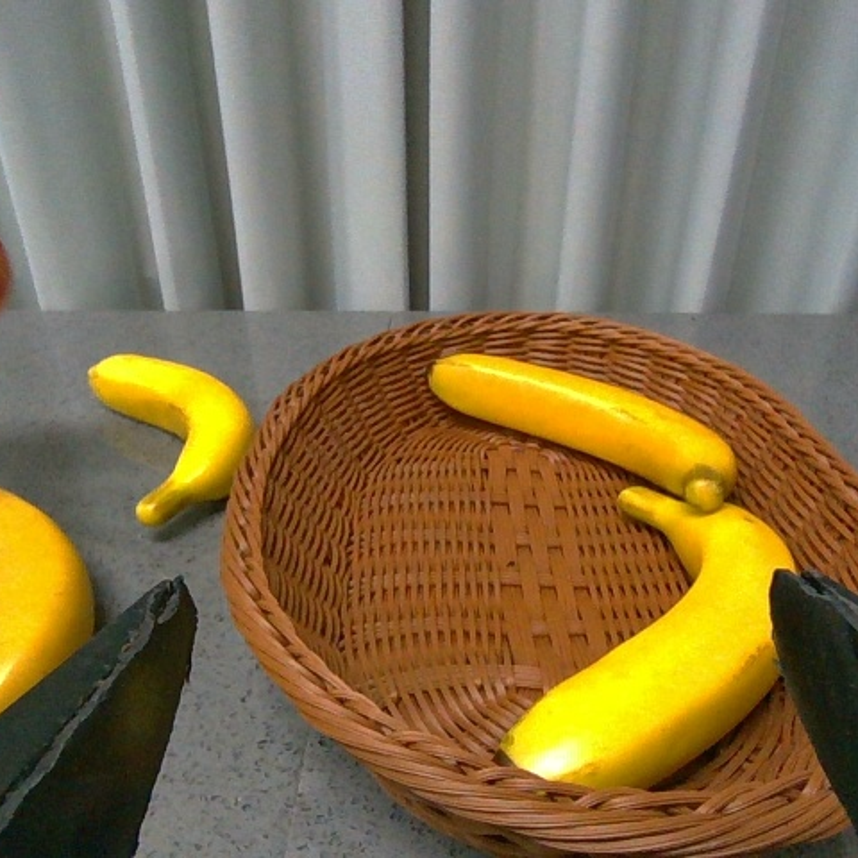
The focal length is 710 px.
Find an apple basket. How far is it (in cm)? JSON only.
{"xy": [431, 563], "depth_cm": 32.8}
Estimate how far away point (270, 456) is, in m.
0.312
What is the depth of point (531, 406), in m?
0.400
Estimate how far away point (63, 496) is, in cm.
39.9
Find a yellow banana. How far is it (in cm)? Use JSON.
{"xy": [606, 420], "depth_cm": 37.5}
